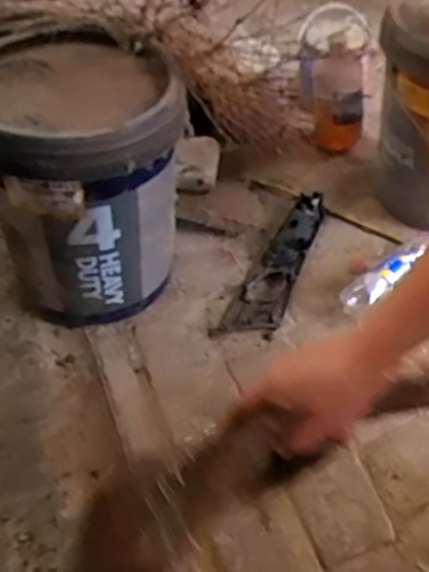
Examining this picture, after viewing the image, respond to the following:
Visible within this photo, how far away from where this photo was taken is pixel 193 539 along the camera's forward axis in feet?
1.59

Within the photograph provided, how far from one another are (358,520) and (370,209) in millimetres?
596

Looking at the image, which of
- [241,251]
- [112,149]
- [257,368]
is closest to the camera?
[112,149]

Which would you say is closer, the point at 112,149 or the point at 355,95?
the point at 112,149

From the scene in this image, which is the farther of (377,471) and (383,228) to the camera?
(383,228)

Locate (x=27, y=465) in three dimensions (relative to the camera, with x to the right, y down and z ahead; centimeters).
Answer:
(-24.4, 23.6, 85.3)

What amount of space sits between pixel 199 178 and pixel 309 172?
249 millimetres

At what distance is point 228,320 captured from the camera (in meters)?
1.03

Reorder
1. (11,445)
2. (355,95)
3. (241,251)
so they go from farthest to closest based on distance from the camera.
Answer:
(355,95) > (241,251) > (11,445)

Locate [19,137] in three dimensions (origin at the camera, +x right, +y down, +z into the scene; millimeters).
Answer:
(-235, -180, 783)

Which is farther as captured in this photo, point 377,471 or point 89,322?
point 89,322

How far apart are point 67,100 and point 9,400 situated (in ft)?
1.41

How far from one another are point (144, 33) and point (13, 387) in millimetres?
531

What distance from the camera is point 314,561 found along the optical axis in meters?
0.78

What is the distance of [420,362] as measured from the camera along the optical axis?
1.705ft

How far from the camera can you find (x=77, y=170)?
2.586 ft

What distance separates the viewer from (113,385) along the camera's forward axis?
0.95 m

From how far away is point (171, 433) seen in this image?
911 millimetres

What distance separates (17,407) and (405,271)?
0.63 meters

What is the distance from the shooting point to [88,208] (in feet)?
2.77

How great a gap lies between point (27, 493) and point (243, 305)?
42.7 cm

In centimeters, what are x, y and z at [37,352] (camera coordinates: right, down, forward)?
(-27.0, 10.2, 99.1)

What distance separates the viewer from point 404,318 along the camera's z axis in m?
0.43
